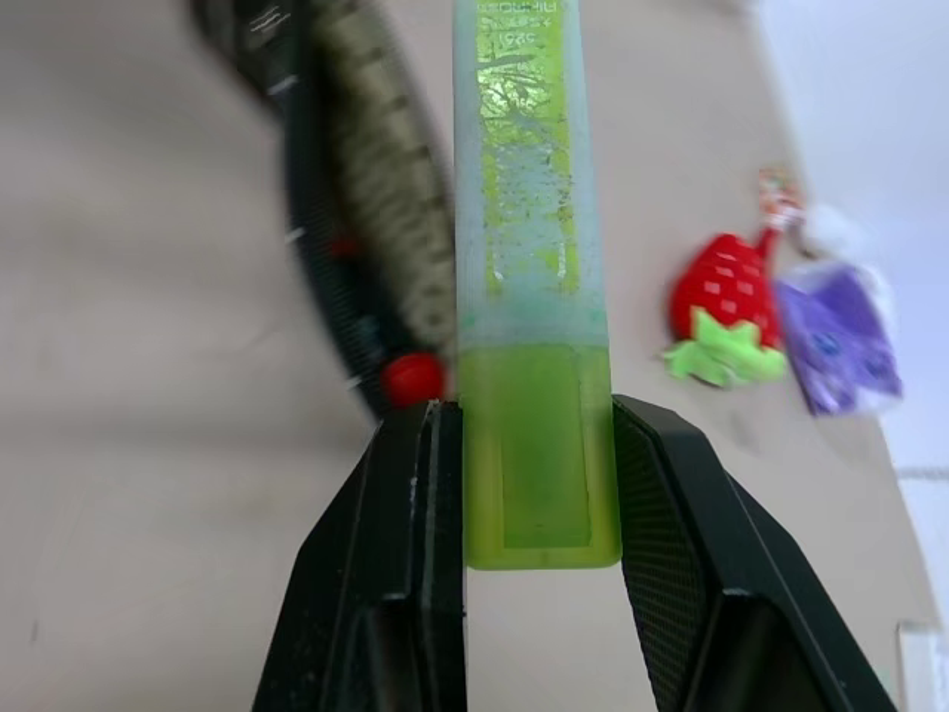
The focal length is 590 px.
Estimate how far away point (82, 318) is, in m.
0.210
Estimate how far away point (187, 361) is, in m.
0.225
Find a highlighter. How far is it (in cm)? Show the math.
Position in the image: (527, 267)
Edge pixels: (459, 288), (602, 280)
Span in pixels = √((602 − 459)² + (288 − 280)²) = 143 px
True span ≈ 2.4 cm
Depth = focal length × true span ÷ span in pixels = 590 × 2.4 ÷ 143 = 9.9 cm
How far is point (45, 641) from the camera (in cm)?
18.3
